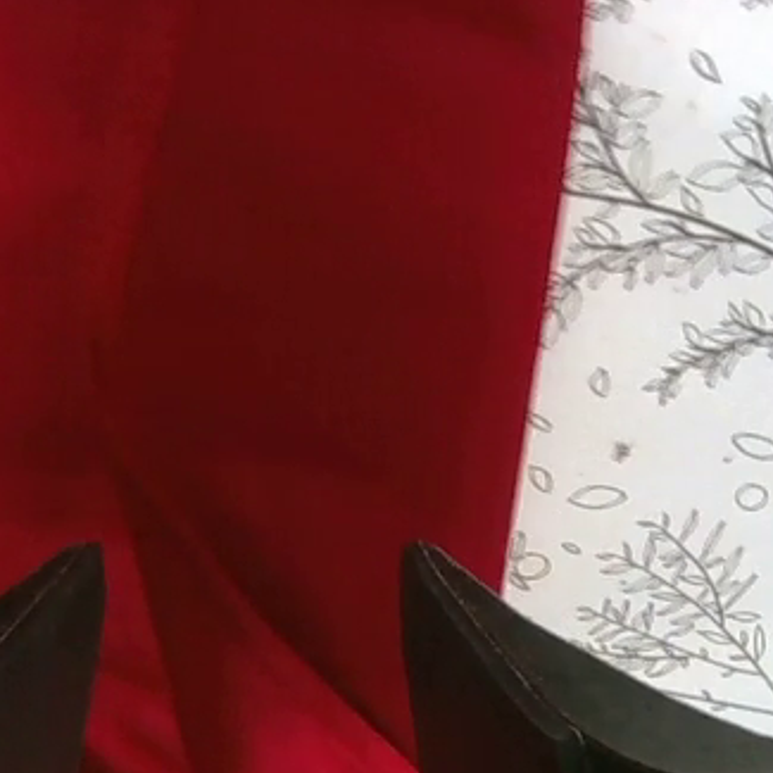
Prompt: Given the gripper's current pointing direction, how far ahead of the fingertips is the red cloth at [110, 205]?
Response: 4.4cm.

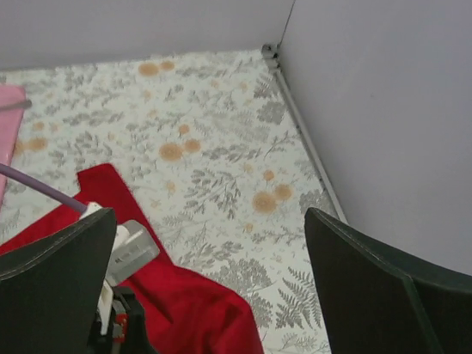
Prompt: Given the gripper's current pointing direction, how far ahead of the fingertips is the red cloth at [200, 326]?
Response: 4.5cm.

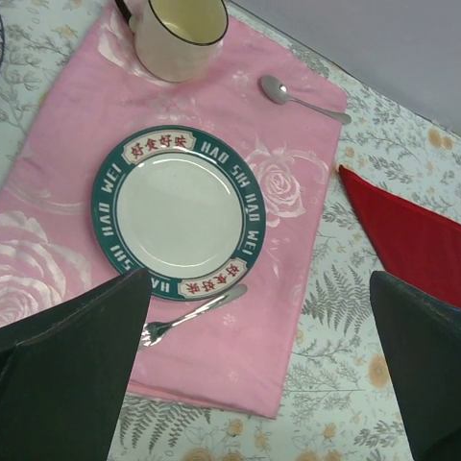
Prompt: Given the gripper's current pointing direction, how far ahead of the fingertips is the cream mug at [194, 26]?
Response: 37.7cm.

